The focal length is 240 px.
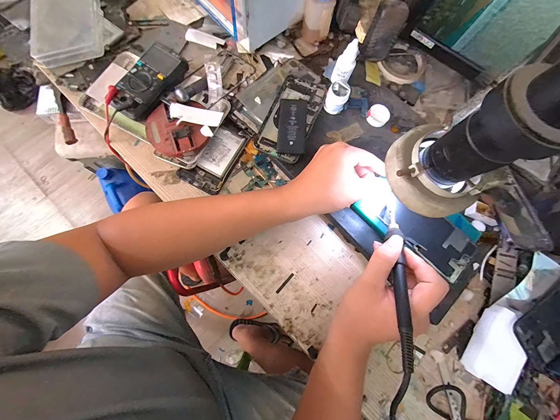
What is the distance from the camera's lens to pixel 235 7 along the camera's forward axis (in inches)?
13.06

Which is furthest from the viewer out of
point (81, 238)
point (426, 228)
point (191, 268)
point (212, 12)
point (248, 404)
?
point (191, 268)

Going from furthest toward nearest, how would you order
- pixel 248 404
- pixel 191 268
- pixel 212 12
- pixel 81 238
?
pixel 191 268 → pixel 248 404 → pixel 212 12 → pixel 81 238

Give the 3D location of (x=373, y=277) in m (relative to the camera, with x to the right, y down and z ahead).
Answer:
(0.102, 0.074, 0.258)

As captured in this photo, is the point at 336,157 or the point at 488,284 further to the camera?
the point at 488,284

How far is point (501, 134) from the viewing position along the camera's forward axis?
158 mm

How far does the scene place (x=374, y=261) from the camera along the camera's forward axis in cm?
26.1

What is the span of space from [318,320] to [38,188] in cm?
138.8

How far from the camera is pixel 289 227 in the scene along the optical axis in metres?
0.366

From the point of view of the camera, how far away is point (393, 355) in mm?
330

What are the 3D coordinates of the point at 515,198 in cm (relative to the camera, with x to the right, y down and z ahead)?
(37.7, -1.8, 37.6)

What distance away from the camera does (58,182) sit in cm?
108.3

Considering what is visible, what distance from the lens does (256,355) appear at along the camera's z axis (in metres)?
0.803

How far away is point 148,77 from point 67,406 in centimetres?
39.6

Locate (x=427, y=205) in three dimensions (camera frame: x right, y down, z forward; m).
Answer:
(0.140, -0.004, 0.224)

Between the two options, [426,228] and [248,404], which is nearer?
[426,228]

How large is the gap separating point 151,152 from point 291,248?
0.875 ft

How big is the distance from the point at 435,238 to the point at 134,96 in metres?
0.487

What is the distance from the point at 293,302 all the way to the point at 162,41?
485mm

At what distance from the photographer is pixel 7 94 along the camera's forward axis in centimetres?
109.8

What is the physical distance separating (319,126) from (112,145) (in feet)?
1.087

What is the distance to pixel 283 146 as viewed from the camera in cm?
35.7

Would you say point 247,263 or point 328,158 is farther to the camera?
point 247,263
